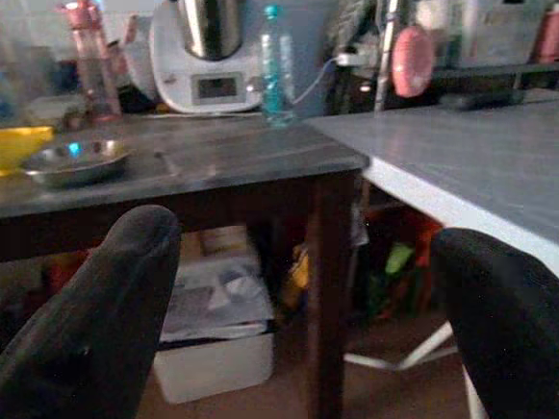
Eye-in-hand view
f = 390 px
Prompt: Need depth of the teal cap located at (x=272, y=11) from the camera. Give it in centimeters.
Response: 74.8

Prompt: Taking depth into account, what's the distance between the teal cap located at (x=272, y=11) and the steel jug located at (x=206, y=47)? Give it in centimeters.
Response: 23.8

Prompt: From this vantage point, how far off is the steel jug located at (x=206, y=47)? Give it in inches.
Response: 36.4

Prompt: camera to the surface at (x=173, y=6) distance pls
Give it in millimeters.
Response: 936

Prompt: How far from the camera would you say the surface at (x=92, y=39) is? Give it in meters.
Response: 0.918

